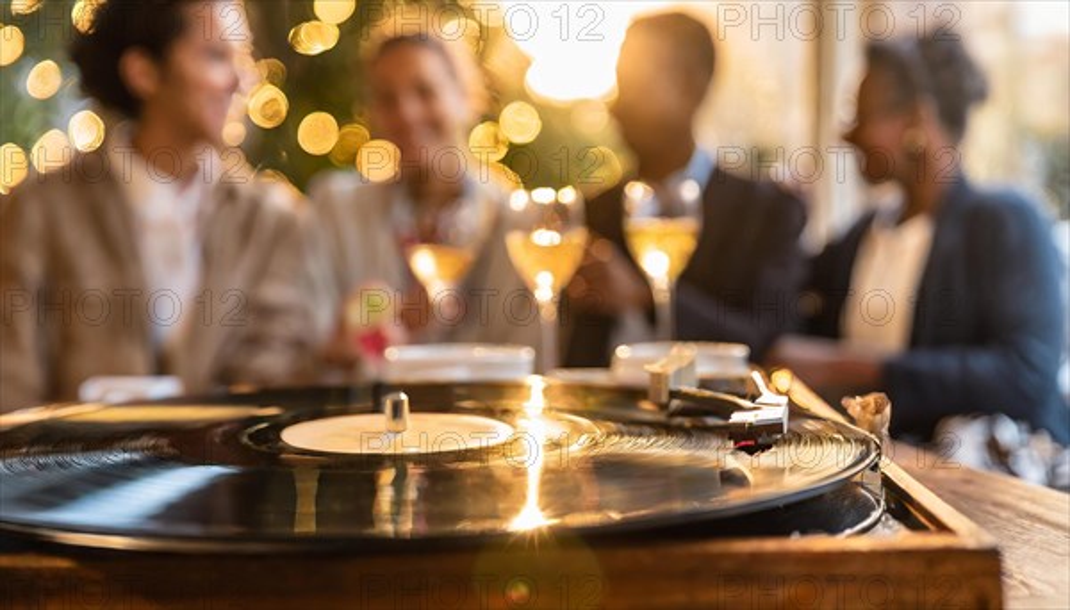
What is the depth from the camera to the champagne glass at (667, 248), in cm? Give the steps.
Edges: (663, 183), (663, 340)
Real size across the view ≈ 8.8 cm
Size in pixels = 340 - 183 = 157 px
Focal length ≈ 2600 px
Distance from the camera = focal length × real size / size in pixels = 2600 × 8.8 / 157 = 145.7 cm
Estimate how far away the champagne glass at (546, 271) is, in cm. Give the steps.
Edges: (533, 189), (556, 366)
Real size across the view ≈ 9.5 cm
Size in pixels = √((556 - 533)² + (366 - 189)²) = 178 px
Distance from the camera = focal length × real size / size in pixels = 2600 × 9.5 / 178 = 138.8 cm
